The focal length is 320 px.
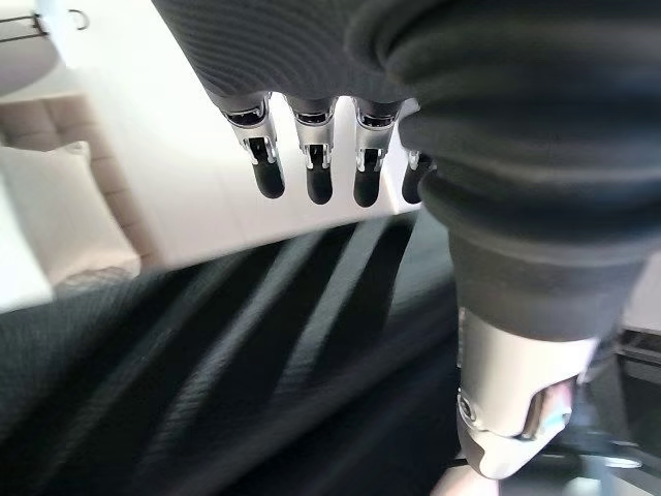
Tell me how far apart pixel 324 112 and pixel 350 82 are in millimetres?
76

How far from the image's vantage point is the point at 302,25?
2.41 inches

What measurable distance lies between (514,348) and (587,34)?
5.7 centimetres

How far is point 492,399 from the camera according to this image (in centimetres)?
8.1

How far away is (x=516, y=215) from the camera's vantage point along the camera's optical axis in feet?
0.184

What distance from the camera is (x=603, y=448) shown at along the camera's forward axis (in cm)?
20.3

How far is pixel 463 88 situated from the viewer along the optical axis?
0.051 metres

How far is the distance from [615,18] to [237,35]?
6.4 centimetres

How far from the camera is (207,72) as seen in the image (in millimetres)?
82

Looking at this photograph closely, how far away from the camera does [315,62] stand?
0.071 meters

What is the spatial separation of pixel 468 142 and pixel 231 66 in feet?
0.194

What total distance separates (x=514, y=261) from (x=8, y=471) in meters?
0.173

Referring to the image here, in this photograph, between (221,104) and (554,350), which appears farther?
(221,104)

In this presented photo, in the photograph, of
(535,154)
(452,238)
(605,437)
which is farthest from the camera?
(605,437)

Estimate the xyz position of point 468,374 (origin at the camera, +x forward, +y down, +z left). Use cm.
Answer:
(8.6, 2.8, -3.5)

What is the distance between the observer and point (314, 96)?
87mm

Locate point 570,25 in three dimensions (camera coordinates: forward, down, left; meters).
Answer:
(0.040, -0.030, -0.029)

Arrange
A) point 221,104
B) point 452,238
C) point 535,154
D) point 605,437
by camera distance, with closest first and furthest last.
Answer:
point 535,154, point 452,238, point 221,104, point 605,437

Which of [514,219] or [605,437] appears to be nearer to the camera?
[514,219]

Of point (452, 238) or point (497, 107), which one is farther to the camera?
point (452, 238)

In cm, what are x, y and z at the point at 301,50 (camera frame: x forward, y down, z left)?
(6.8, -4.5, 0.8)

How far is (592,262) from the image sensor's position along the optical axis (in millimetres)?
54

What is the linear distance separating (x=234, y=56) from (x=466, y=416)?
0.109 m
